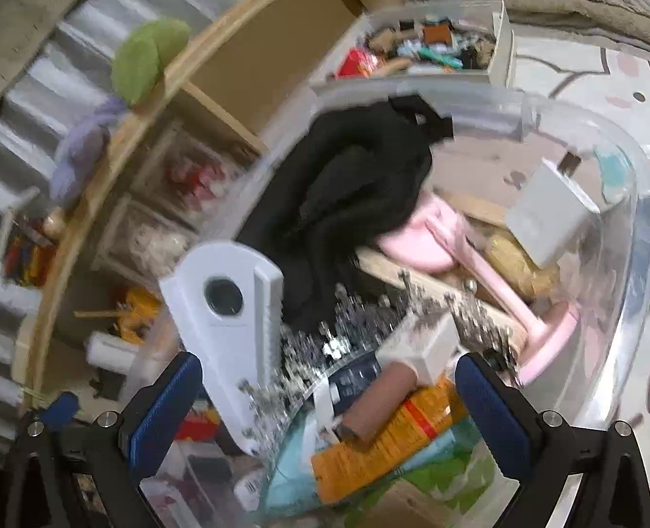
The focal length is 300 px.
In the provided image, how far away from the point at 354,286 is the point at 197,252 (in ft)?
0.341

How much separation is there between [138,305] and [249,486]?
48.9 centimetres

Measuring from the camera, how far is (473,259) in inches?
6.88

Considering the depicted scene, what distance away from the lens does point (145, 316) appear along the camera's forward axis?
1.807 ft

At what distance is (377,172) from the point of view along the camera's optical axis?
181 mm

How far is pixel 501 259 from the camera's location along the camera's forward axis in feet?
0.549

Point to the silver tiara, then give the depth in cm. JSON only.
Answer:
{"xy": [327, 342], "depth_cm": 18.5}

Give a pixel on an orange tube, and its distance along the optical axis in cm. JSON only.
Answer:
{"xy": [385, 445], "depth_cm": 12.3}

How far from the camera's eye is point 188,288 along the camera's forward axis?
19.1 centimetres

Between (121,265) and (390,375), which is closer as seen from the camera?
(390,375)

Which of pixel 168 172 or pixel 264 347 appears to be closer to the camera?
pixel 264 347

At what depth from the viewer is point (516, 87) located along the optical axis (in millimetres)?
362

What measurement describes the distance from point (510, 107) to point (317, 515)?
0.943 ft

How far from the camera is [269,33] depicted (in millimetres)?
628

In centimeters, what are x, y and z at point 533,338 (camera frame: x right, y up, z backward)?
(11.9, -4.2, -13.7)

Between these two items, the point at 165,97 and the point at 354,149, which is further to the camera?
the point at 165,97

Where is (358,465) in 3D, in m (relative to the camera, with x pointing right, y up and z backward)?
(0.016, -0.097, -0.121)

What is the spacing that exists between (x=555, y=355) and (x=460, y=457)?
7.4 cm

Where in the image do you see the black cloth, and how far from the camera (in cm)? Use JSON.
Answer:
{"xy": [356, 195], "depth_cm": 18.2}

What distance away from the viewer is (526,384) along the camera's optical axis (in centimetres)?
12.3
